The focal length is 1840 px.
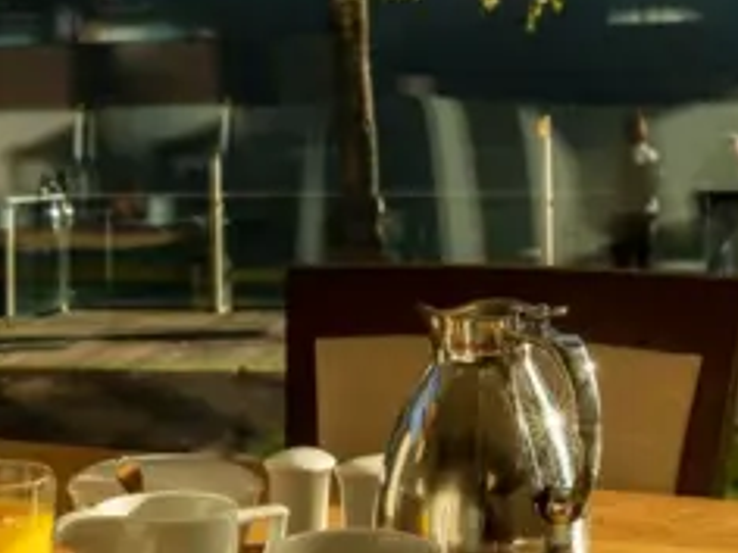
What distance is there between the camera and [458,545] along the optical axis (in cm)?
123

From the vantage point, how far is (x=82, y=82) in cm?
342

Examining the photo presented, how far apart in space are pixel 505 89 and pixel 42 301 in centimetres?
102

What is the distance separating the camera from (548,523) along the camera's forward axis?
1243 millimetres

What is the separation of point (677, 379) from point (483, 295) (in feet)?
0.71

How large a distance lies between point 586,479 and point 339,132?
6.63ft

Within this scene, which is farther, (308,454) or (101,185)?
(101,185)

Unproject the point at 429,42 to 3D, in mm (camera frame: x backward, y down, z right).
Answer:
(-3150, -402, 104)

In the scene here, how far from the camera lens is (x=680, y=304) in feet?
6.09

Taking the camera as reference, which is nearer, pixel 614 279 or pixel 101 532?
pixel 101 532

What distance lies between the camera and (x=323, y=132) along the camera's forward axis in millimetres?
3266

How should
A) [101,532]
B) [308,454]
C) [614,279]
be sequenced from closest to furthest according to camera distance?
1. [101,532]
2. [308,454]
3. [614,279]

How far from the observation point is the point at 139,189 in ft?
11.2

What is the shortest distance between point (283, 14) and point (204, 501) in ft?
7.44

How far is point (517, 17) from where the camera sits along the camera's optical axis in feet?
10.1

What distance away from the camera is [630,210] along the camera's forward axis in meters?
3.00

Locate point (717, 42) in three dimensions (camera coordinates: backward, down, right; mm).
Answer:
(-2872, -365, 541)

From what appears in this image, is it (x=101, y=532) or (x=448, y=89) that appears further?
(x=448, y=89)

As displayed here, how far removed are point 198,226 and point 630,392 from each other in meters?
1.63

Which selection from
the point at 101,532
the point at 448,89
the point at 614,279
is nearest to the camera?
the point at 101,532

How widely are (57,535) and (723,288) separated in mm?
972

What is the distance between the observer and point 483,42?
122 inches

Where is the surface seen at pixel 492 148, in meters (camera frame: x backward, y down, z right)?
(-3.11, -0.22, 0.21)
